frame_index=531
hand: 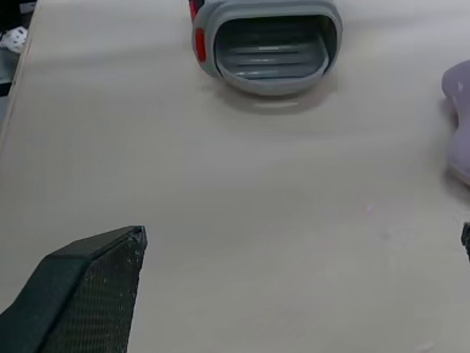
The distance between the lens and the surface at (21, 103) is 25 cm.
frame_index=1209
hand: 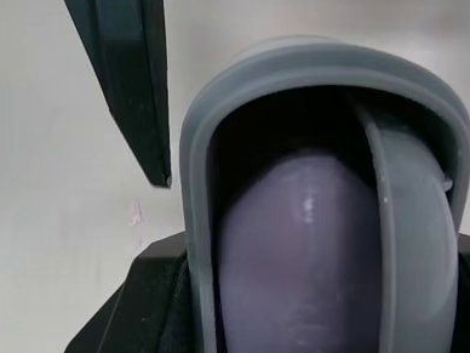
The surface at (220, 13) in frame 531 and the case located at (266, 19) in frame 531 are 3 cm apart.
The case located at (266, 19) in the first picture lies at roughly 25 cm from the camera.
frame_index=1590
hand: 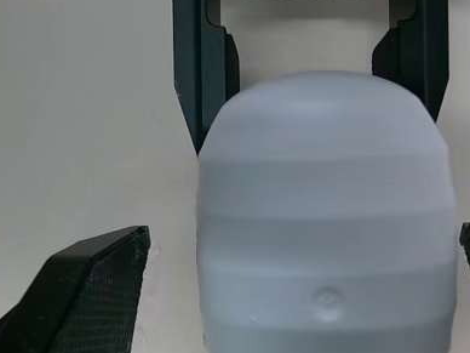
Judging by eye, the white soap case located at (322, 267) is 8 cm from the camera.
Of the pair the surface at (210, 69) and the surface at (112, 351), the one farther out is the surface at (210, 69).
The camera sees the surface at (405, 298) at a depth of 8 cm.
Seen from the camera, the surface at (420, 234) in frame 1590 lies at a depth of 9 cm.
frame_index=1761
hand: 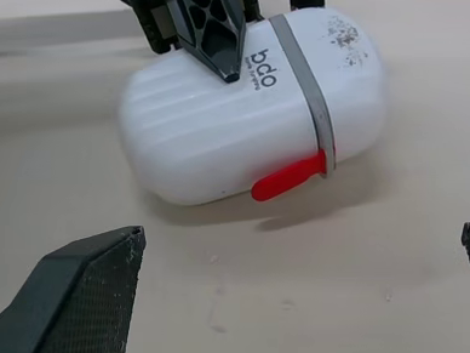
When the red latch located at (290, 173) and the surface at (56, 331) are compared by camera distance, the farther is the red latch located at (290, 173).
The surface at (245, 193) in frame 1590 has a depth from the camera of 9 cm.
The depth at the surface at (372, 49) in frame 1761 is 20 cm.
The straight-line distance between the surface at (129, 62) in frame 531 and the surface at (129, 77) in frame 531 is 2 cm.
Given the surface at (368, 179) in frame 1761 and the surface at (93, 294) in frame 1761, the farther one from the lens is the surface at (368, 179) in frame 1761.
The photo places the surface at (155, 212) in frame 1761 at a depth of 20 cm.
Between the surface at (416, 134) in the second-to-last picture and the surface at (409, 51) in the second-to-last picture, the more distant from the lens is the surface at (409, 51) in the second-to-last picture.
